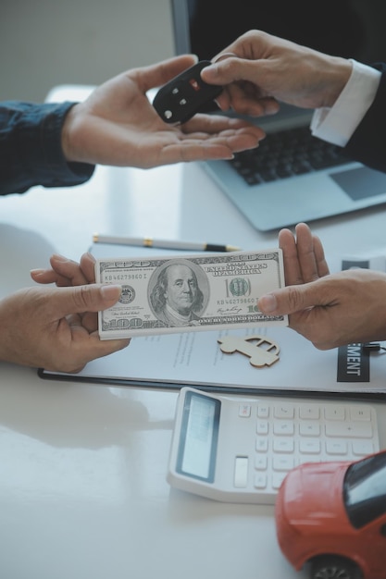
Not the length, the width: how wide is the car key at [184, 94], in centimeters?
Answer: 4.0 centimeters.
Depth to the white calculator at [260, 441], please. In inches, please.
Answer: 33.5 inches.
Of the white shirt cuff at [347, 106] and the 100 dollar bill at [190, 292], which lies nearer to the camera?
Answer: The 100 dollar bill.
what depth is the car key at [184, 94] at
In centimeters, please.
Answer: 106.2 centimeters.
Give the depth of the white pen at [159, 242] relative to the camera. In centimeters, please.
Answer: 105.6 centimeters.
